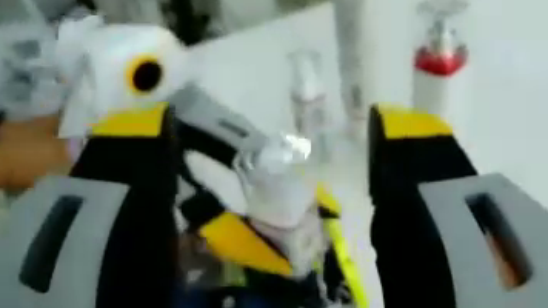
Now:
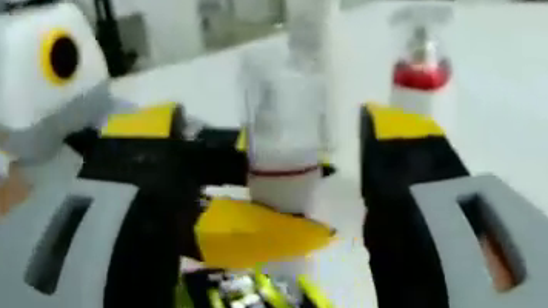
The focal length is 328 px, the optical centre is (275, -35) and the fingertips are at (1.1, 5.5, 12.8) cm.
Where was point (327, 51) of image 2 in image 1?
[362, 27]
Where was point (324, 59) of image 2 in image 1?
[358, 35]
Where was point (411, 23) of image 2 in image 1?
[431, 14]
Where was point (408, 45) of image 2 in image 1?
[429, 32]
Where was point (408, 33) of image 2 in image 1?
[428, 22]
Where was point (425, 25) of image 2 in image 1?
[442, 17]
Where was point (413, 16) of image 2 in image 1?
[432, 7]
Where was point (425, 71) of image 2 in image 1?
[442, 58]
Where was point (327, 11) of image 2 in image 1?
out of view
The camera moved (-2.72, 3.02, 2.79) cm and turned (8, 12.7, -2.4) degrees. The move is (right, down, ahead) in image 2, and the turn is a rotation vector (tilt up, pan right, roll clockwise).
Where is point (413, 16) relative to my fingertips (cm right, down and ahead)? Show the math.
In image 1: (432, 7)
Lens distortion: too large to triangulate
Depth by eye ~ 19.1 cm
Right of the camera ~ 8.6 cm
Down from the camera ~ 3.2 cm
Offset = (right, down, depth) - fingertips = (8.6, 3.2, 19.1) - (1.1, 5.5, 12.8) = (7.5, -2.3, 6.3) cm
Between the fingers? no
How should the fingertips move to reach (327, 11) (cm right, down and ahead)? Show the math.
In image 1: out of view, so can't triangulate
Depth by eye ~ 24.5 cm
Right of the camera = (x - centre x) * depth / focal length = (327 - 275) * 24.5 / 328 = 3.9 cm
Down from the camera = (y - centre y) * depth / focal length = (11 - (-35)) * 24.5 / 328 = 3.4 cm
Offset = (right, down, depth) - fingertips = (3.9, 3.4, 24.5) - (1.1, 5.5, 12.8) = (2.8, -2.1, 11.7) cm
Between the fingers? no
